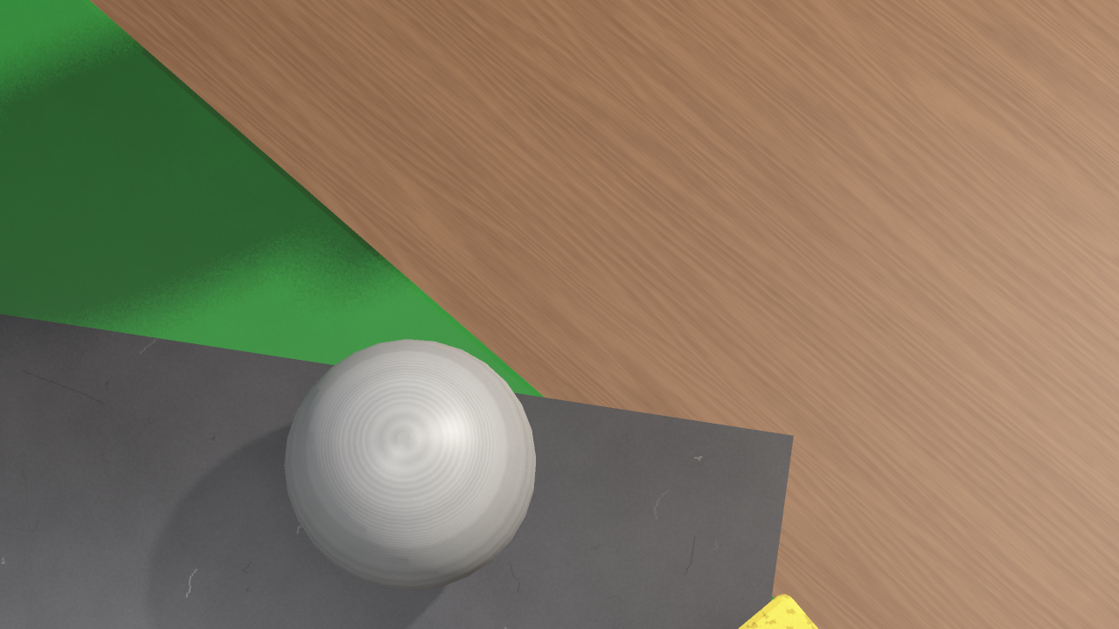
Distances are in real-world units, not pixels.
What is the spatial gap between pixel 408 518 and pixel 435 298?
2.477 ft

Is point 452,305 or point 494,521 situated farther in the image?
point 452,305

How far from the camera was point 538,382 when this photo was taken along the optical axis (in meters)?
1.380

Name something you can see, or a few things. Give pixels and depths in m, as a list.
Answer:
- ball [410,465]: 0.637 m

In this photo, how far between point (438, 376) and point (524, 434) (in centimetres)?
2.9

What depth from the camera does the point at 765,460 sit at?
0.705 m

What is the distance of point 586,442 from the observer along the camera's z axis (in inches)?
27.81

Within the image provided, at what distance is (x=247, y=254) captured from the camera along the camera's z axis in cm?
72.0

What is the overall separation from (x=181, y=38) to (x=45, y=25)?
69.8 centimetres

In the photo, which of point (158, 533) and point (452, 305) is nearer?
point (158, 533)

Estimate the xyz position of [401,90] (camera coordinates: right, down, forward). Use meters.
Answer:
(-0.089, -0.126, 1.422)

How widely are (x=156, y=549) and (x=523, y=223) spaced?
720 mm

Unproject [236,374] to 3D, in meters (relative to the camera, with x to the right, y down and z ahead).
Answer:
(-0.091, 0.017, 0.711)

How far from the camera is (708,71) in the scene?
4.677 feet

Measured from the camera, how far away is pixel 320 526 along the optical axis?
65.1cm

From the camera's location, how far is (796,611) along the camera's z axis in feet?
2.155

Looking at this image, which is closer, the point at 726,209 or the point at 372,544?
the point at 372,544

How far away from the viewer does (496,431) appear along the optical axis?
2.128 ft
